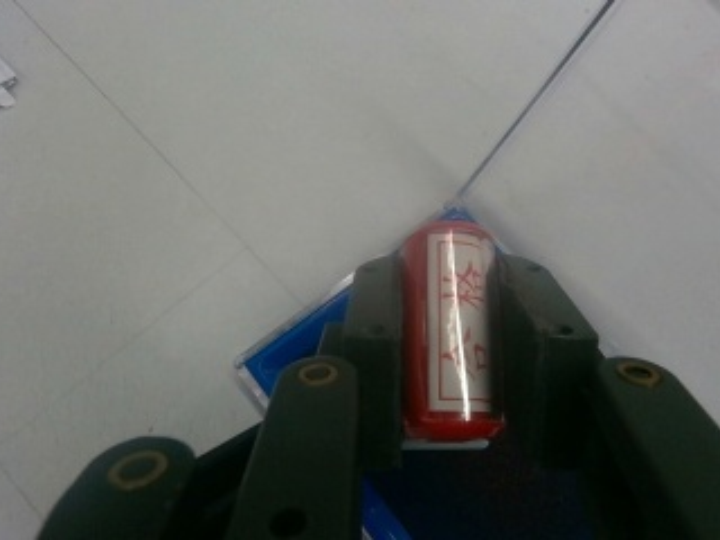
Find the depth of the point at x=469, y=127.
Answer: 7.4 inches
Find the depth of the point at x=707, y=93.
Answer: 7.7 inches
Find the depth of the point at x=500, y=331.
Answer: 3.7 inches
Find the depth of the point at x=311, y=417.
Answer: 2.5 inches
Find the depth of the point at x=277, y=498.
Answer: 2.0 inches
